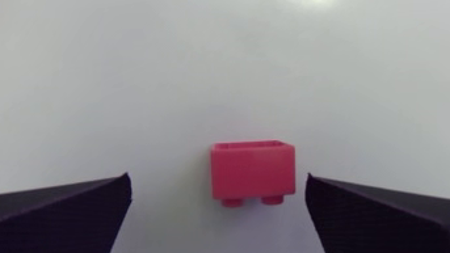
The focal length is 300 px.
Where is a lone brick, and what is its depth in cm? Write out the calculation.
Position in the image: (251, 171)
Endpoints: (210, 175), (295, 172)
Size in pixels = sqrt((295 - 210)**2 + (175 - 172)**2) = 85 px
Real size ~ 3.2 cm
Depth = focal length * real size / size in pixels = 300 * 3.2 / 85 = 11.3 cm
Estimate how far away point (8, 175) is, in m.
0.139
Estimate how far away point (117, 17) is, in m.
0.142
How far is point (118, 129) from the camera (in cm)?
14.0
